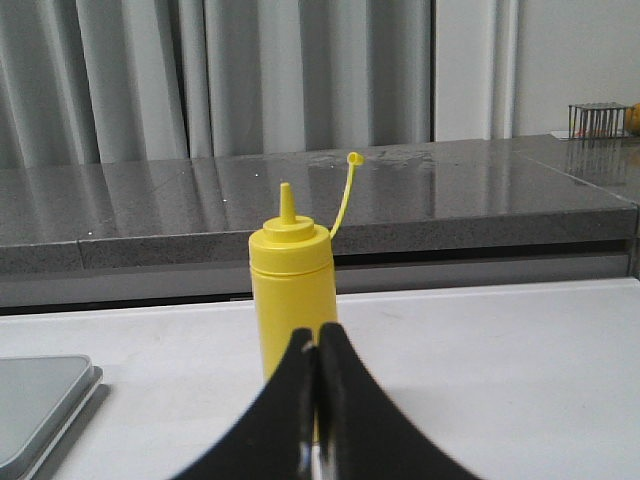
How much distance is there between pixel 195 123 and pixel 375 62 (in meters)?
0.45

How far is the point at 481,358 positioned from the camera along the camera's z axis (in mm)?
481

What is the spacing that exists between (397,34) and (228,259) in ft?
2.57

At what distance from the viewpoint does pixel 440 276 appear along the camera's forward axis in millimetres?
638

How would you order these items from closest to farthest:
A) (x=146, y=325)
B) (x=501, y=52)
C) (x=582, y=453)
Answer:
(x=582, y=453), (x=146, y=325), (x=501, y=52)

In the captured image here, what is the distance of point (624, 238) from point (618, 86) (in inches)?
28.22

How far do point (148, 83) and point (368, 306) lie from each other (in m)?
0.85

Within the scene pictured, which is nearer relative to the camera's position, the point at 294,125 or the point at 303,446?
the point at 303,446

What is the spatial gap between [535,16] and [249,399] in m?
1.05

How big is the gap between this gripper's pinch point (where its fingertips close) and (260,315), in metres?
0.26

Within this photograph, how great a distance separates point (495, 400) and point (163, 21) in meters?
1.07

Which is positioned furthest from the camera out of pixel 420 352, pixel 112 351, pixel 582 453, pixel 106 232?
pixel 106 232

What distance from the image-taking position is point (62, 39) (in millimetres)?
1140

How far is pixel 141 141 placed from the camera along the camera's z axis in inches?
48.85

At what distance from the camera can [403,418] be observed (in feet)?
0.25

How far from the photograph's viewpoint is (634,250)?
607 mm

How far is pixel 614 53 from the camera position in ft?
3.68

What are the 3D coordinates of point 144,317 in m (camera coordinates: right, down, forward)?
(-0.216, 0.112, 0.622)

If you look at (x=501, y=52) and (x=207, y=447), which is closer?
(x=207, y=447)

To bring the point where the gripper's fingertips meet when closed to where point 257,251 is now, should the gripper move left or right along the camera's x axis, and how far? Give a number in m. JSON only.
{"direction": "left", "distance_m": 0.045}

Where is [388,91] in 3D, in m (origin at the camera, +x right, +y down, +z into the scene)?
(0.174, -0.333, 1.198)

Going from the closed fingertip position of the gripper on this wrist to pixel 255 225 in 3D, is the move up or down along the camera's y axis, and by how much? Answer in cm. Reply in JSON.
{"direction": "up", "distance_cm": 3.6}

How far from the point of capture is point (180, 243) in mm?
617

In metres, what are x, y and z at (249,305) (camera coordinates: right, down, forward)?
(-0.086, 0.099, 0.631)

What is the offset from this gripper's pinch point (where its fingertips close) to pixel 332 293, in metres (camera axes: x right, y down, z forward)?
(0.009, 0.016, 0.248)

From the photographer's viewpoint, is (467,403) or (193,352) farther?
(193,352)

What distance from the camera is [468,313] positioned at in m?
0.57
